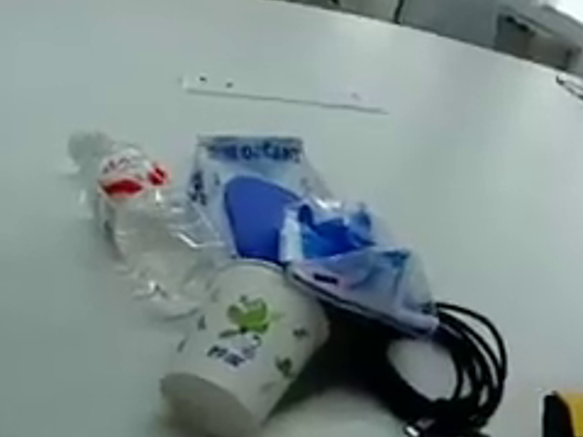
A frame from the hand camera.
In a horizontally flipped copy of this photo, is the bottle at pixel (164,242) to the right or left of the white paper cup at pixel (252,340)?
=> right
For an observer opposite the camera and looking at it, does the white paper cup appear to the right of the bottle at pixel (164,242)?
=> no
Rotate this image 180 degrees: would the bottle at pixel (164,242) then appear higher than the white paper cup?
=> no
